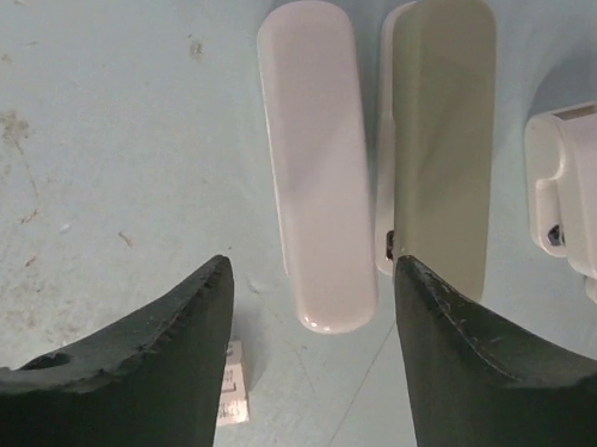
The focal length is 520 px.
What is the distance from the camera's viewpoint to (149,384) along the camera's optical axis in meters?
0.080

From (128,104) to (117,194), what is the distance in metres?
0.035

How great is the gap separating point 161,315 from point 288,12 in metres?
0.095

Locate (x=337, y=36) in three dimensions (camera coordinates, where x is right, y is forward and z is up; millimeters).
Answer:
(11, 149, 55)

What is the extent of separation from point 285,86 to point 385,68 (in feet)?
0.183

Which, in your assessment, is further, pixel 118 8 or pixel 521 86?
pixel 521 86

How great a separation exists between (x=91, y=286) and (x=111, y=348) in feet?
0.443

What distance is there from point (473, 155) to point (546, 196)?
0.214 feet

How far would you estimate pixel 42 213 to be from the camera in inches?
7.70

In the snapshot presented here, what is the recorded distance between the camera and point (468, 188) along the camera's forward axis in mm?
161

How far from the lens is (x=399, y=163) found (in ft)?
0.553

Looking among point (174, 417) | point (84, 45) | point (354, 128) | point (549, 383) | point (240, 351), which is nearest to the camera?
point (549, 383)

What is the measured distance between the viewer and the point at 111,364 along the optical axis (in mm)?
76

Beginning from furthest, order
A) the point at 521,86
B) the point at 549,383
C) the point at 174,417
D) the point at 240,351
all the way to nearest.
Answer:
1. the point at 240,351
2. the point at 521,86
3. the point at 174,417
4. the point at 549,383

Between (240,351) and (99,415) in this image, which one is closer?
(99,415)

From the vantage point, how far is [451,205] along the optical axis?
0.162 metres

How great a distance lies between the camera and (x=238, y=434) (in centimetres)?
24.2

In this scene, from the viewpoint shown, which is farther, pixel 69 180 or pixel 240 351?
pixel 240 351

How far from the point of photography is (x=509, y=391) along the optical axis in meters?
0.061

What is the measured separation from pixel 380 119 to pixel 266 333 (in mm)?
102

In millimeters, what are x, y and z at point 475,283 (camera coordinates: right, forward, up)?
(59, 169, -20)

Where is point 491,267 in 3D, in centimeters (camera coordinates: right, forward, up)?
(8.5, 22.4, -1.9)

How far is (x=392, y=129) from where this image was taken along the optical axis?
0.197 m
